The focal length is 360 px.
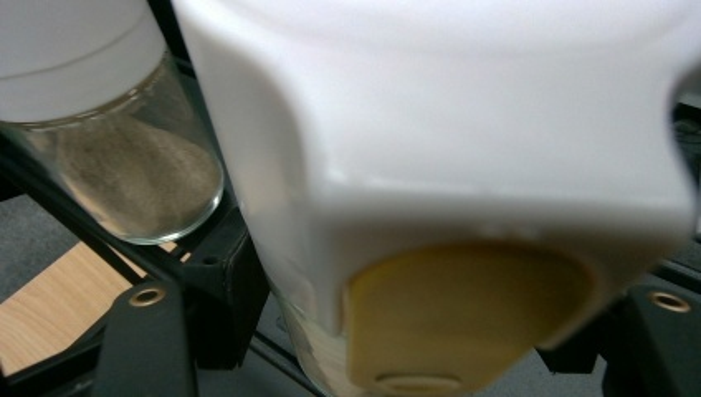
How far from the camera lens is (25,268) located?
1107 millimetres

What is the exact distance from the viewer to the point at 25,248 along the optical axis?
45.07 inches

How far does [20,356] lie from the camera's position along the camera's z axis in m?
0.430

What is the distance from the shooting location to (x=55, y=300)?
1.551ft
